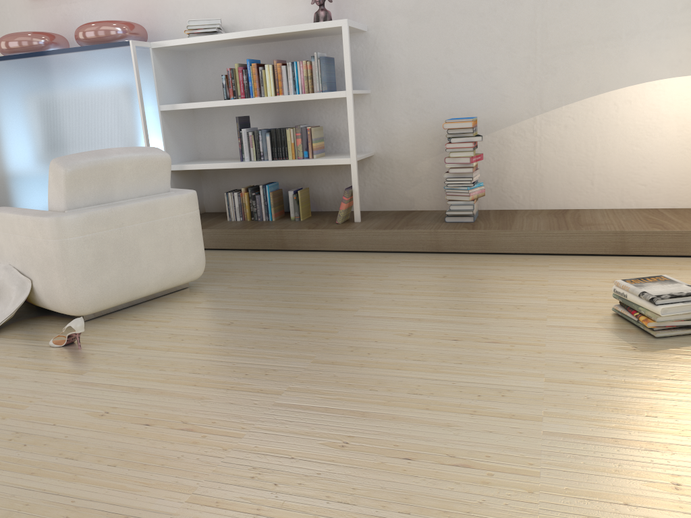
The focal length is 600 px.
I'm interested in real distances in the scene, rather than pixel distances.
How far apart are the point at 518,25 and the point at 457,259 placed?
1.70 metres

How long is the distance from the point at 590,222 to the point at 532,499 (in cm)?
271

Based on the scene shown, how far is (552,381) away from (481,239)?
72.1 inches

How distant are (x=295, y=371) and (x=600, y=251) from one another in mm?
2233

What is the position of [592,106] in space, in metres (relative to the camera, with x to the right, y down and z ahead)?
(1.69, -1.05, 4.10)

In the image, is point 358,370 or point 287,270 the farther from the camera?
point 287,270

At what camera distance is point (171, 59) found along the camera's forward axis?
4795 millimetres

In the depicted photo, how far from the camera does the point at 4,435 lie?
2018 mm

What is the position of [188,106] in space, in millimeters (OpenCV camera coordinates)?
(-1200, -1163, 4575)

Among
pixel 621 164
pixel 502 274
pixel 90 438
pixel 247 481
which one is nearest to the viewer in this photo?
pixel 247 481

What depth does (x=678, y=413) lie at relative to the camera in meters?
1.87

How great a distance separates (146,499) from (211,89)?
3.98 meters

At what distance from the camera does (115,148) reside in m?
3.20

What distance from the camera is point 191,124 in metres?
5.07

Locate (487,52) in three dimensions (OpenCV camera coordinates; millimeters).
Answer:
(1002, -1454, 4220)

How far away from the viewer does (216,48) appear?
487 centimetres

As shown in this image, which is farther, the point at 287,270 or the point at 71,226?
the point at 287,270

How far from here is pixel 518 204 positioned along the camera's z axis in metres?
4.42

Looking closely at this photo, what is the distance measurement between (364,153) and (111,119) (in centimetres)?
195

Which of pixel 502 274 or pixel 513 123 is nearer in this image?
pixel 502 274

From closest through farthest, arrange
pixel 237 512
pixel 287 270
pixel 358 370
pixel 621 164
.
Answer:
pixel 237 512 → pixel 358 370 → pixel 287 270 → pixel 621 164

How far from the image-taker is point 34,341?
2.88 meters

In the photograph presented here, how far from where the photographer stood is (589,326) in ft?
8.50
